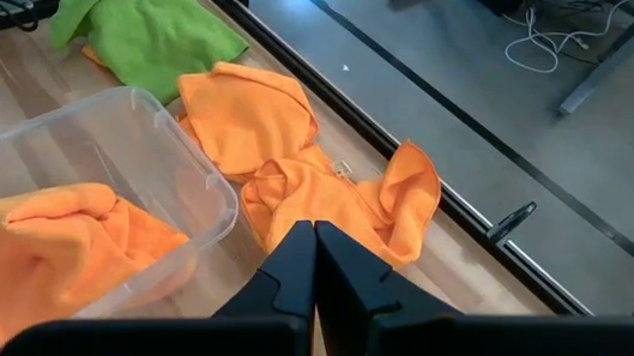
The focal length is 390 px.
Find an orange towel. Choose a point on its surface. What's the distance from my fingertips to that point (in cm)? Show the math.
Where the fingertips would meet: pixel (318, 236), depth ~ 10.9 cm
Orange towel: pixel (251, 124), depth ~ 53.5 cm
Ahead = object depth - fingertip depth = 53.5 - 10.9 = 42.6 cm
Right of the fingertips ~ -5.1 cm
Down from the fingertips ~ -8.1 cm
Distance = sqrt(ahead**2 + right**2 + down**2) = sqrt(42.6**2 + (-5.1)**2 + (-8.1)**2) = 43.7 cm
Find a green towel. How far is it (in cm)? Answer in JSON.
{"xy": [157, 37], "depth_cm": 59.1}
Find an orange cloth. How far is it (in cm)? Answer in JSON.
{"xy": [55, 242], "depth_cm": 34.3}
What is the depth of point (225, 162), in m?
0.502
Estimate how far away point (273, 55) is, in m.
0.670
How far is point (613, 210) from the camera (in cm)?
178.2
